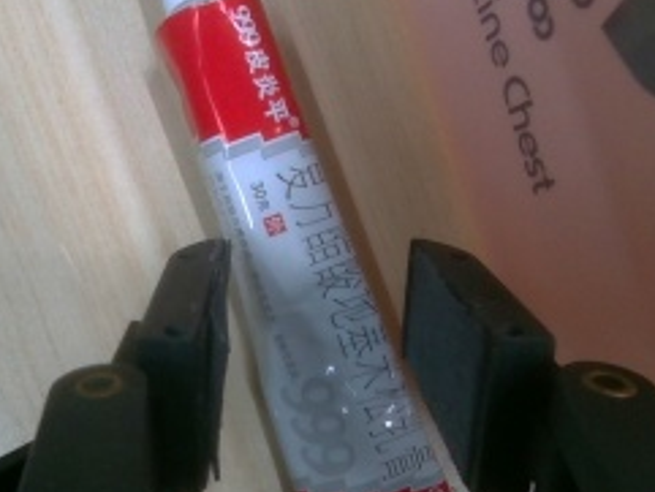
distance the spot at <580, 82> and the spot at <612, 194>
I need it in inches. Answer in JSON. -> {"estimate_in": 0.7}
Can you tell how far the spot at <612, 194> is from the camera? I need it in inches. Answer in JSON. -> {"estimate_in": 3.5}
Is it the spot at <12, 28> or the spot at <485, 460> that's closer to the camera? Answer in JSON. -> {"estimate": "spot at <485, 460>"}
